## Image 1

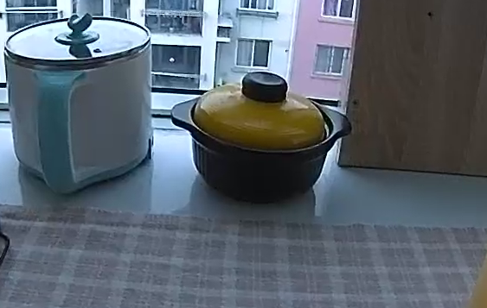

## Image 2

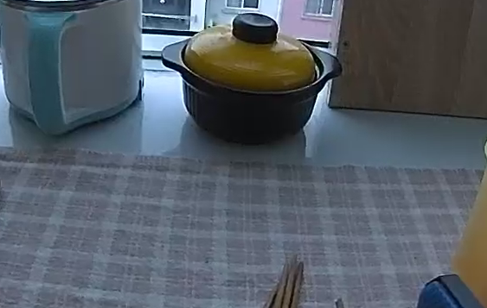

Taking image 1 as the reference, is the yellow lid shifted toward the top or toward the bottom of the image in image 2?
toward the top
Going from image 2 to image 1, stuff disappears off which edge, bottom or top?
bottom
